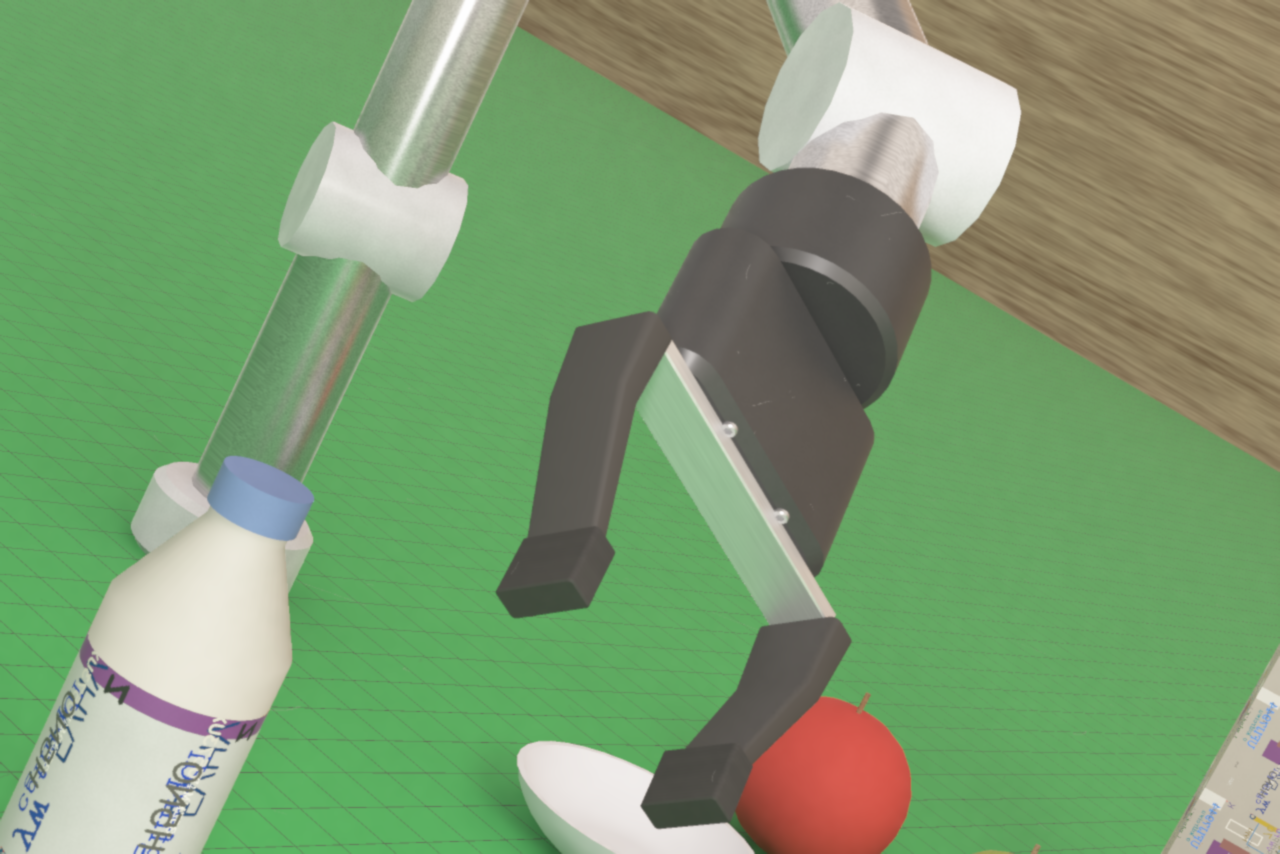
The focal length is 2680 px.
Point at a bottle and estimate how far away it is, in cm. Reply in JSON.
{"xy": [168, 683], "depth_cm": 80.5}
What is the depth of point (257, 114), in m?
2.48
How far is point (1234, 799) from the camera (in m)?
1.17
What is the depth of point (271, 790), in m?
1.04
